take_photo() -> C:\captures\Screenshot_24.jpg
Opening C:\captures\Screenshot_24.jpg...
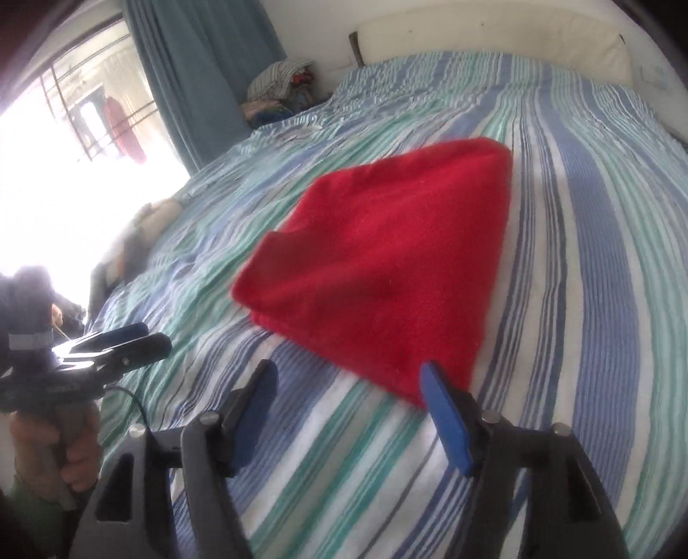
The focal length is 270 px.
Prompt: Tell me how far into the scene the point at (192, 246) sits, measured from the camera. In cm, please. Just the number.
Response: 38.0

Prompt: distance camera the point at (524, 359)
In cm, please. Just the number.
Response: 11.7

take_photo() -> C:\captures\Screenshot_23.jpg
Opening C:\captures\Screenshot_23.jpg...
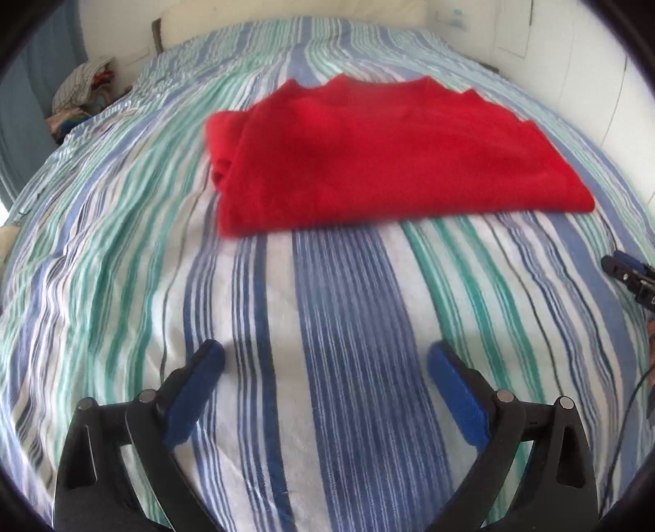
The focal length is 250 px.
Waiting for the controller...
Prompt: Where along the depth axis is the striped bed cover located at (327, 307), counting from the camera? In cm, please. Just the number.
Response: 11.9

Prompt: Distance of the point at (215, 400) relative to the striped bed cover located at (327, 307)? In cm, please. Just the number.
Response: 6.8

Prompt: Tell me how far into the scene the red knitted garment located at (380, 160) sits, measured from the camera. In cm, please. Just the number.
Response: 16.2

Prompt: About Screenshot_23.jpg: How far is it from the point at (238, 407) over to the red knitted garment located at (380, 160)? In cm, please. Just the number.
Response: 17.0

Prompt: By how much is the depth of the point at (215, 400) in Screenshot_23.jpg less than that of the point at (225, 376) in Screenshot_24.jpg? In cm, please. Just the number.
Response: 9.2

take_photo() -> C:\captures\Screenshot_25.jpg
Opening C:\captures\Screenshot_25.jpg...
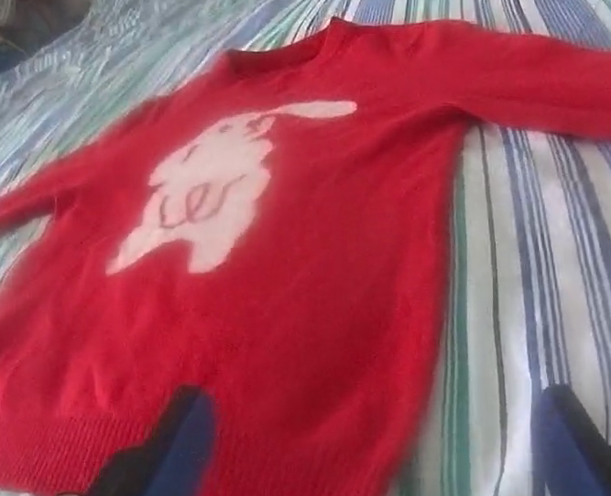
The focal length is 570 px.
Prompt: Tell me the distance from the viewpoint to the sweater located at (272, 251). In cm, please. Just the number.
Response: 32.0

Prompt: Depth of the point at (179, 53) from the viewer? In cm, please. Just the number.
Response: 78.9

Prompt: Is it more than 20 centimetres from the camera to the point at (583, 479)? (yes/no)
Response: no

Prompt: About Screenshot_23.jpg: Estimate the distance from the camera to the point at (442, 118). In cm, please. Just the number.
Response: 20.3

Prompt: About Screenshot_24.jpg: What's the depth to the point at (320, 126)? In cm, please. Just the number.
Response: 74.0

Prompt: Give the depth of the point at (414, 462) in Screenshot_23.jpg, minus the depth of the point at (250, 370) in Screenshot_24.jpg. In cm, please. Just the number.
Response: -10.5

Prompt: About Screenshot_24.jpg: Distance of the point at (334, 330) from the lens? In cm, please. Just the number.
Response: 16.5

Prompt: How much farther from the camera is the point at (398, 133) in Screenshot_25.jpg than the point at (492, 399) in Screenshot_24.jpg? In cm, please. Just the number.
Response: 25.6

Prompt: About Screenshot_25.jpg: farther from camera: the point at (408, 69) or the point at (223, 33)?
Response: point at (223, 33)

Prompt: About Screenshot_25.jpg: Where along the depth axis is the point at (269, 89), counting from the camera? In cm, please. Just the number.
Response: 52.5

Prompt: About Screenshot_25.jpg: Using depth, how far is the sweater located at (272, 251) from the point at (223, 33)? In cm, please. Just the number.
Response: 58.3

